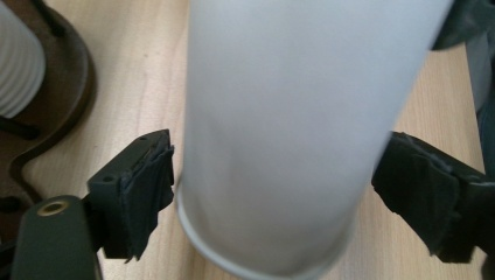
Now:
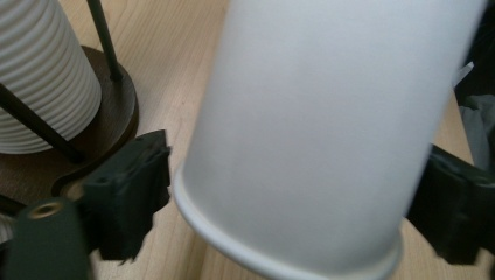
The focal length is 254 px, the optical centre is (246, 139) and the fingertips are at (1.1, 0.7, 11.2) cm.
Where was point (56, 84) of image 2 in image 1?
out of view
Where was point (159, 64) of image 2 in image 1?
[110, 9]
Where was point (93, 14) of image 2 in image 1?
out of view
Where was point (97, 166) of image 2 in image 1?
[57, 141]
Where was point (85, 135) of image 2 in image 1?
[34, 108]
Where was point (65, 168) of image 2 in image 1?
[20, 146]
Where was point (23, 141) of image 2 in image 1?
out of view
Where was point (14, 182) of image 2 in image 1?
out of view
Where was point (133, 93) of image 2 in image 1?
[84, 50]
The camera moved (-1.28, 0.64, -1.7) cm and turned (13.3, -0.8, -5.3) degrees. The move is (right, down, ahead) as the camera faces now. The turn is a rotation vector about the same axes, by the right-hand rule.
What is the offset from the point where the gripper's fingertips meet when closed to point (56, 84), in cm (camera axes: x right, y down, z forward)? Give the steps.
In image 1: out of view, so can't triangulate
Depth ≈ 12.7 cm
Right of the camera = (x − centre x) × depth ÷ focal length = (56 − 246) × 12.7 ÷ 254 = -9.5 cm
Down from the camera = (y − centre y) × depth ÷ focal length = (84 − 139) × 12.7 ÷ 254 = -2.8 cm
Offset = (right, down, depth) − fingertips = (-9.5, -2.8, 12.7) − (1.1, 0.7, 11.2) = (-10.6, -3.5, 1.5) cm
Is that point where the fingertips would close? no
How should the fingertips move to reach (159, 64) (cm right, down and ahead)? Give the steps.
In image 1: (110, 9)
Lens distortion: small
Corrected for the turn = (110, 9) rotated by (-13.3, 0.8, 5.3) degrees = (135, 67)
Parallax in x = 135 − 159 = -24 px
Pixels from centre = 135 − 246 = -111 px
Depth = (focal length × move right − pixels from centre × move ahead) ÷ parallax = (254 × (-1.28) − (-111) × (-1.7)) ÷ (-24) = (-325.12 − 188.7) ÷ (-24) = -513.82 ÷ (-24) = 21.4 cm
Right of the camera = (x − centre x) × depth ÷ focal length = (159 − 246) × 21.4 ÷ 254 = -7.3 cm
Down from the camera = (y − centre y) × depth ÷ focal length = (64 − 139) × 21.4 ÷ 254 = -6.3 cm
Offset = (right, down, depth) − fingertips = (-7.3, -6.3, 21.4) − (1.1, 0.7, 11.2) = (-8.4, -7.0, 10.2) cm
Is that point where the fingertips would close? no
